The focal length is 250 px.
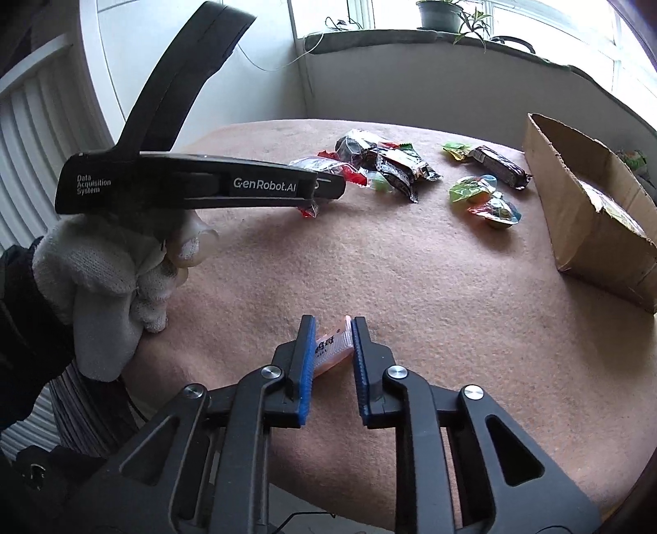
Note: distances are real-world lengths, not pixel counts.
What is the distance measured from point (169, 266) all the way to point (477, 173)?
0.288 m

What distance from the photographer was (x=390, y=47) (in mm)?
528

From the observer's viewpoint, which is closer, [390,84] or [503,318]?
[503,318]

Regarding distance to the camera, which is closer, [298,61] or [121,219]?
[121,219]

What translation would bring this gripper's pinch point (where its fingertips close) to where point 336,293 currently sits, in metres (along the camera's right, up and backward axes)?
(0.003, 0.017, -0.019)

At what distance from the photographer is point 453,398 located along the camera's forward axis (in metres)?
0.069

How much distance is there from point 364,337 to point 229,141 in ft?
1.345

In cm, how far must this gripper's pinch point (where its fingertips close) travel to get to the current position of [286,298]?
3.7

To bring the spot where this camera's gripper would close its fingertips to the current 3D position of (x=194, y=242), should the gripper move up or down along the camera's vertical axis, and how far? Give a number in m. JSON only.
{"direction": "up", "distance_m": 0.045}

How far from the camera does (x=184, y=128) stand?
43.2cm

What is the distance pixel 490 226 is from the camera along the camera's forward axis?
0.571 feet

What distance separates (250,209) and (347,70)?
0.704m

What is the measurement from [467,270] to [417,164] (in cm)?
11.9

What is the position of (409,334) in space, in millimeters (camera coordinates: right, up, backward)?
(42, -40, -125)

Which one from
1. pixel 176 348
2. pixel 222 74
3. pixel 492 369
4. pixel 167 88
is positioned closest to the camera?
pixel 167 88

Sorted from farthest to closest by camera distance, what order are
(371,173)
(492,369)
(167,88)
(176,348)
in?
1. (371,173)
2. (176,348)
3. (492,369)
4. (167,88)

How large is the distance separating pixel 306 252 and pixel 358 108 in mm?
748

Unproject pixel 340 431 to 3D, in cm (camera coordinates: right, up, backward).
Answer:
(0.5, -7.7, -9.5)

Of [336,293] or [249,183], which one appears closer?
[249,183]

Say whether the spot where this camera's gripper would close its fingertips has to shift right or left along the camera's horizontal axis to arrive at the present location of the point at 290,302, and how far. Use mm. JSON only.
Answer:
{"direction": "left", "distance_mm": 25}

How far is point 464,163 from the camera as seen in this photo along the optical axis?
0.244 m

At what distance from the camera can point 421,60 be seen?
52.3 cm

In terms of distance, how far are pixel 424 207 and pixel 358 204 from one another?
0.056 metres

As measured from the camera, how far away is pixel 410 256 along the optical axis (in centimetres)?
16.2

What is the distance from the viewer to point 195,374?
4.67 inches

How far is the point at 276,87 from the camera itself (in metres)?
0.637

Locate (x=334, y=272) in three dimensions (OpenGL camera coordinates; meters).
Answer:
(0.003, -0.008, -0.160)
